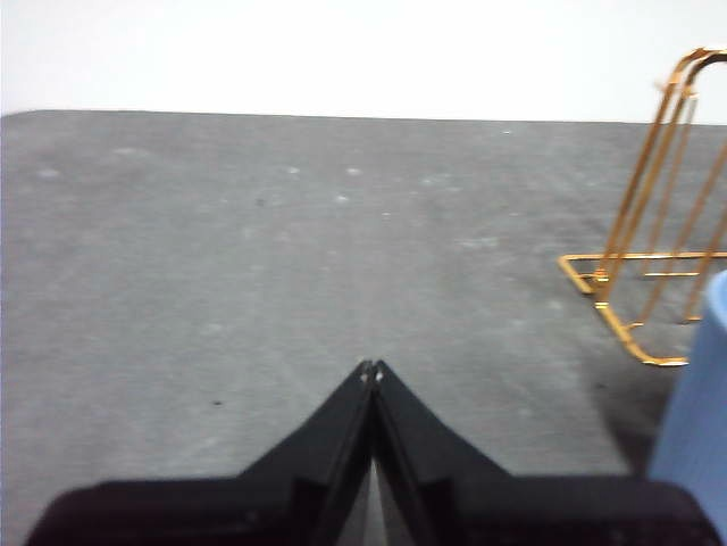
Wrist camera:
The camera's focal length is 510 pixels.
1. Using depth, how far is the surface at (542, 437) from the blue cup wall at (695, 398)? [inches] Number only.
3.4
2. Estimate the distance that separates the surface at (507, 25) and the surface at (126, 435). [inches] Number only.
26.2
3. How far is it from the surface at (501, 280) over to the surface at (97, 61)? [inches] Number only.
24.0
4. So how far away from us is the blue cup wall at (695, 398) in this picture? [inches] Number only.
8.3
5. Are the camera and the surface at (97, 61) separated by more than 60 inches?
nope
